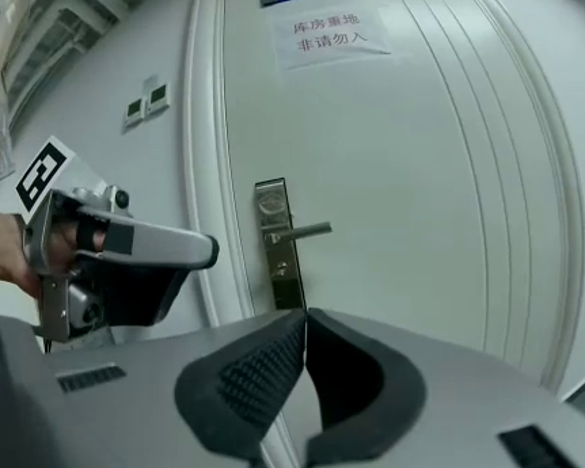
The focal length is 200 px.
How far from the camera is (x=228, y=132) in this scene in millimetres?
468

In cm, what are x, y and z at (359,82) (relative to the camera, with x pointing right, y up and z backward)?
(15.9, 36.3, -39.6)

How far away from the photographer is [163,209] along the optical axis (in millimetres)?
514

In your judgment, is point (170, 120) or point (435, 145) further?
point (170, 120)

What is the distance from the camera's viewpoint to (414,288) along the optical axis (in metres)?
0.411

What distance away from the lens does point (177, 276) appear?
149 millimetres

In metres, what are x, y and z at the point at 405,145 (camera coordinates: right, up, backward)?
(0.252, 0.193, -0.391)

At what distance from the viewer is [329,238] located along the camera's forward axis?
440 millimetres

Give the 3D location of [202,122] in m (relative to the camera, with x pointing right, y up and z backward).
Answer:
(-0.234, 0.279, -0.457)

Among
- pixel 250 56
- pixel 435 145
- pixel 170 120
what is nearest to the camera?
pixel 435 145

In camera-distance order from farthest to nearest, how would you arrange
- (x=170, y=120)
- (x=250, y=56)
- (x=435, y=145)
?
(x=170, y=120), (x=250, y=56), (x=435, y=145)

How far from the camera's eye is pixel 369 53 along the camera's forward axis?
38.2cm

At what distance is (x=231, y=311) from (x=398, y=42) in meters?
0.818

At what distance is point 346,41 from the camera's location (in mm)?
389

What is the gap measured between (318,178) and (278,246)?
6.83 inches

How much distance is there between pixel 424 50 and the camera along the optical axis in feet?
1.147

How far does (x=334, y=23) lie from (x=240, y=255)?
2.234 ft

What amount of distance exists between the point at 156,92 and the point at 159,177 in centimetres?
28.7

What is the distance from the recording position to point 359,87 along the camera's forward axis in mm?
398

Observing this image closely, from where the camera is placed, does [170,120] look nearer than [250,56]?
No

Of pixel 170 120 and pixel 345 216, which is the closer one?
pixel 345 216

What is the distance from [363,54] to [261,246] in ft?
1.796

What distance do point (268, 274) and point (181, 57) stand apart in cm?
72.3
